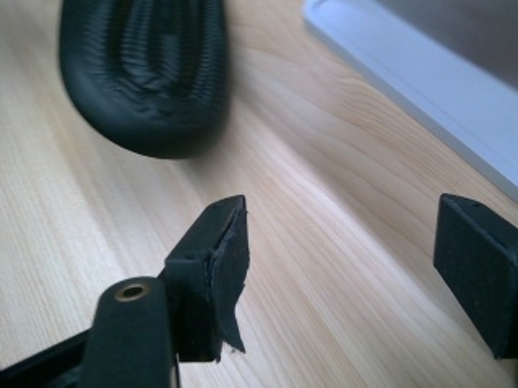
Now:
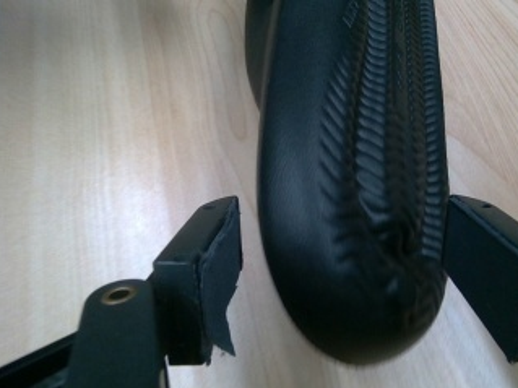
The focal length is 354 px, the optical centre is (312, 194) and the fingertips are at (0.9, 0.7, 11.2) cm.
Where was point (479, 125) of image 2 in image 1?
[272, 36]
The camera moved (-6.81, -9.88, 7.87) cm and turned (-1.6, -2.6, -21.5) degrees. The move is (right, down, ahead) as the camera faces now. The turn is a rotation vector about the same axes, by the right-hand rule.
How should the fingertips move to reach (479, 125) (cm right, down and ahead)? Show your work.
Same point in image 1: (272, 36)
Lens distortion: small
Without the rotation = (272, 36) rotated by (1.6, 2.6, 21.5) degrees = (351, 24)
Parallax in x = 351 - 479 = -128 px
Pixels from centre = 351 - 312 = 39 px
Depth = (focal length * move right - pixels from centre * move ahead) / parallax = (354 * (-6.81) - 39 * 7.87) / (-128) = (-2410.74 - 306.93) / (-128) = -2717.67 / (-128) = 21.2 cm
Right of the camera = (x - centre x) * depth / focal length = (479 - 312) * 21.2 / 354 = 10.0 cm
Down from the camera = (y - centre y) * depth / focal length = (125 - 194) * 21.2 / 354 = -4.1 cm
From the fingertips = (right, down, depth) - fingertips = (10.0, -4.1, 21.2) - (0.9, 0.7, 11.2) = (9.1, -4.8, 10.0) cm
Between the fingers? no
